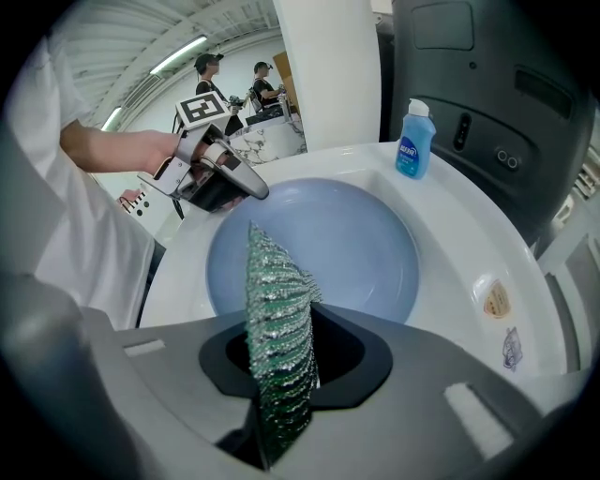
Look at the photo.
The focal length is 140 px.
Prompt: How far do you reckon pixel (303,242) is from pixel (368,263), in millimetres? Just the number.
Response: 83

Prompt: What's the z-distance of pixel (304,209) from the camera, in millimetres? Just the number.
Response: 209

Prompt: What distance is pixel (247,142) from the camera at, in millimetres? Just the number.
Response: 622

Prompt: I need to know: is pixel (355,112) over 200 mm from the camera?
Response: Yes.

